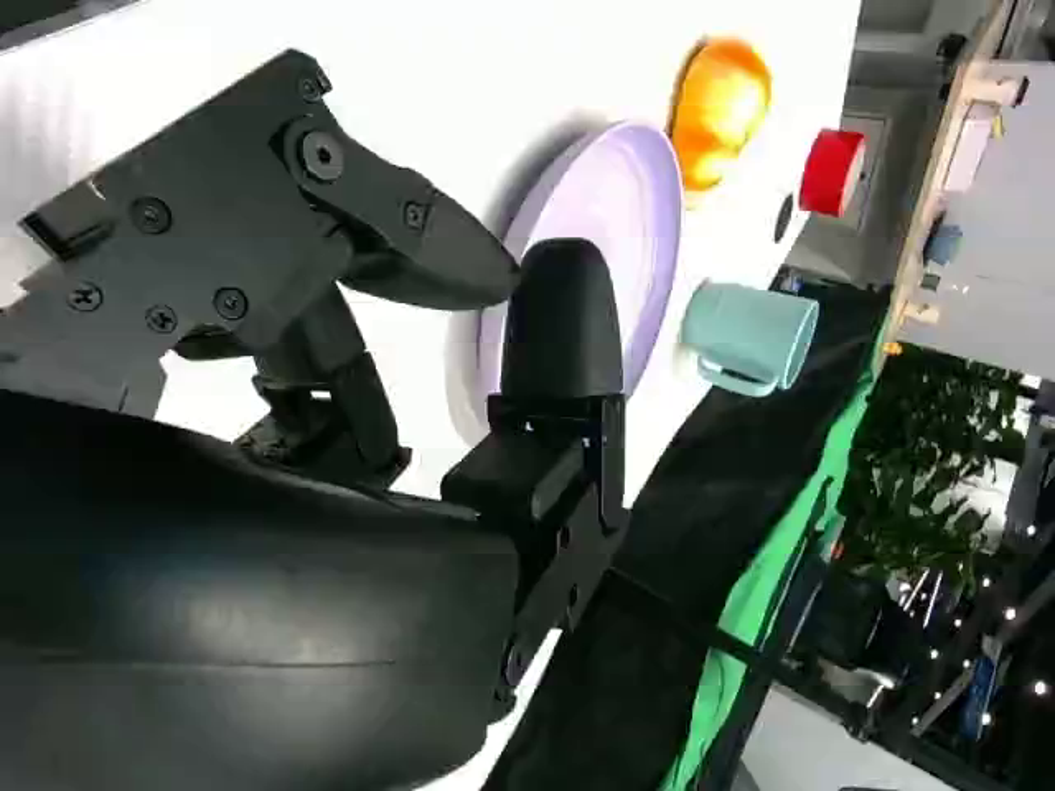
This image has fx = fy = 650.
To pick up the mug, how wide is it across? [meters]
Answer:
0.111
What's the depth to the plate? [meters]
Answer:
0.394
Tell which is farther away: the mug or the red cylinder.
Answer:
red cylinder
